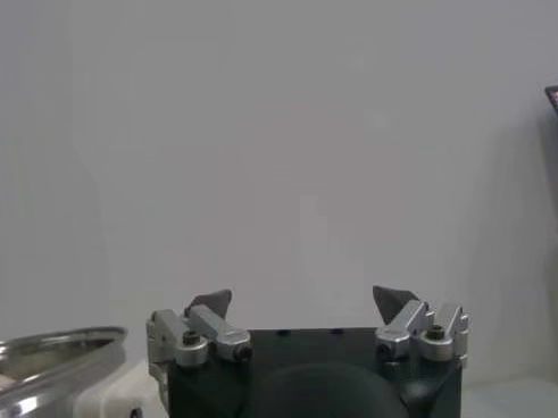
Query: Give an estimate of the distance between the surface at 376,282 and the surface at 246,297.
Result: 8.5 inches.
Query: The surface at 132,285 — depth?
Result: 24.2 inches.
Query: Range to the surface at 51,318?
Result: 24.0 inches.
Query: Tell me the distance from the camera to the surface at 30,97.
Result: 25.2 inches.
